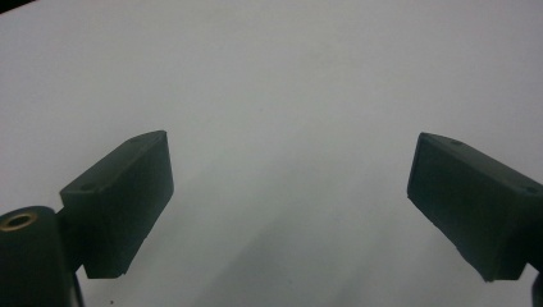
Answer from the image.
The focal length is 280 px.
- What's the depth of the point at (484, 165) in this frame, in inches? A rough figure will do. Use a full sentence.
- The camera is separated from the point at (484, 165) by 3 inches.
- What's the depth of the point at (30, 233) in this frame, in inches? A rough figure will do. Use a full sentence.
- The camera is separated from the point at (30, 233) by 2 inches.
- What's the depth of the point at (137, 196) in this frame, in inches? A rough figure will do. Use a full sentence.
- The camera is separated from the point at (137, 196) by 3 inches.
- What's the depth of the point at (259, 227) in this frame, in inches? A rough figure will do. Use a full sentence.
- The camera is separated from the point at (259, 227) by 5 inches.
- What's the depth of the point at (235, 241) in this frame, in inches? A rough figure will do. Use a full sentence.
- The camera is separated from the point at (235, 241) by 5 inches.
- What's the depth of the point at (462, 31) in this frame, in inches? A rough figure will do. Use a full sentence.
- The camera is separated from the point at (462, 31) by 9 inches.
